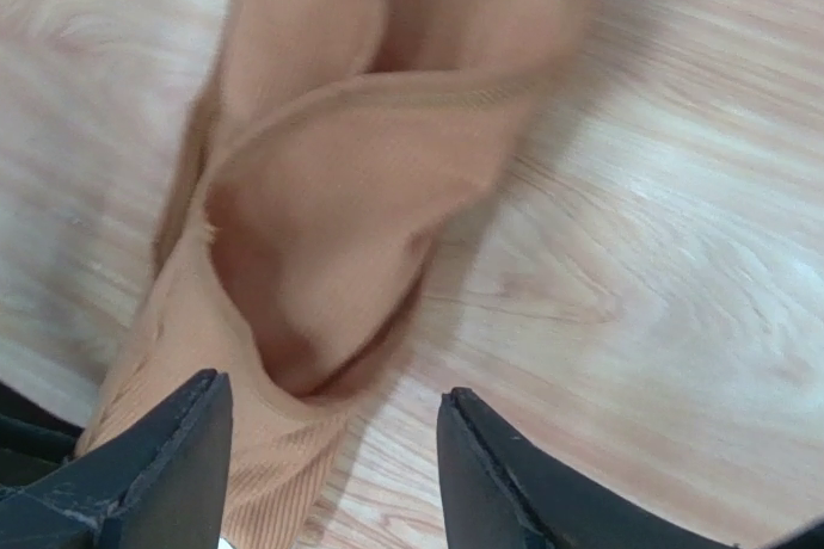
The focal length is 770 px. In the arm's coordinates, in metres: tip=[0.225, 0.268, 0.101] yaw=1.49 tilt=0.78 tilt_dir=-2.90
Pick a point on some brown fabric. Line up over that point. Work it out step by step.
Brown fabric: at (411, 7)
Where the gripper would land: (425, 326)
Error right in the picture ≈ 0.000 m
Error up in the picture ≈ 0.087 m
Picture right, in the arm's axes = (cos(yaw), sin(yaw)) = (cos(1.49), sin(1.49)) = (0.081, 0.997)
Picture up, in the arm's axes = (-sin(yaw), cos(yaw)) = (-0.997, 0.081)
Move = error right * picture right + error up * picture up = 0.000 * (0.081, 0.997) + 0.087 * (-0.997, 0.081) = (-0.087, 0.007) m
Target = tip + move = (0.225, 0.268) + (-0.087, 0.007) = (0.138, 0.275) m
Length of the move = sqrt((-0.087)^2 + 0.007^2) = 0.087 m
Lined up before the move (within 0.02 m)? 0.087 >= 0.02, so no
